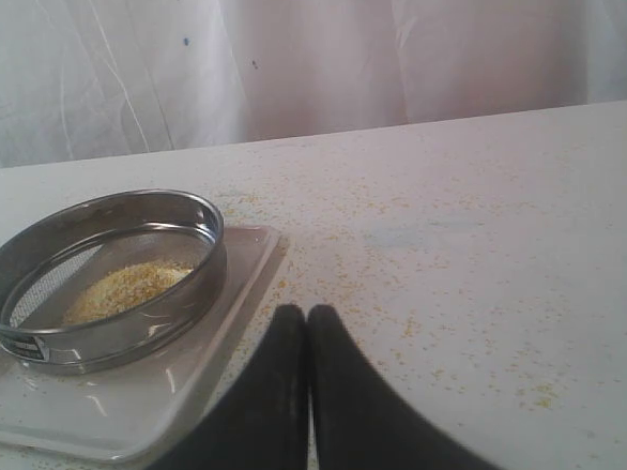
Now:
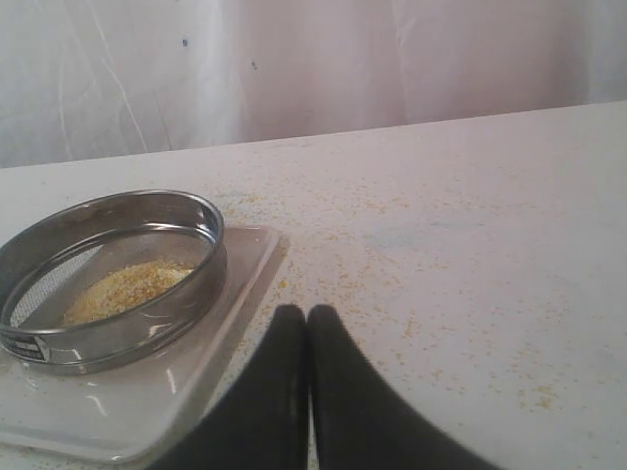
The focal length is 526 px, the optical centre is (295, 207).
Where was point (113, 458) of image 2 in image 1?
[113, 458]
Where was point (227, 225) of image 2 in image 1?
[227, 225]
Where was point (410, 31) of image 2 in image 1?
[410, 30]
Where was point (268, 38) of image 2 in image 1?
[268, 37]
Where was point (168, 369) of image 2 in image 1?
[168, 369]
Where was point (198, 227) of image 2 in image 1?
[198, 227]
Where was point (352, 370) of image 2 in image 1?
on the gripper
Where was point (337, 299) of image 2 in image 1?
[337, 299]
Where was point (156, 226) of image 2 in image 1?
[156, 226]
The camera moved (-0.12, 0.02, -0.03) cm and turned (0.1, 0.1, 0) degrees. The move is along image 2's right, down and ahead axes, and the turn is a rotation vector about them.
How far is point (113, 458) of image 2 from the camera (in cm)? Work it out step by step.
Match in image 1: (113, 458)
Lens distortion: small
With the camera's turn undone = (113, 458) rotated by (-0.1, -0.1, 0) degrees = (112, 459)
Parallax in x = 112 − 113 = -1 px, too small to triangulate
Depth ≈ 31.8 cm
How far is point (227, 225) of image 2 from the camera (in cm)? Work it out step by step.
Match in image 1: (227, 225)
Lens distortion: small
With the camera's turn undone = (227, 225) rotated by (-0.1, -0.1, 0) degrees = (226, 226)
Parallax in x = 226 − 227 = -1 px, too small to triangulate
Depth ≈ 55.8 cm
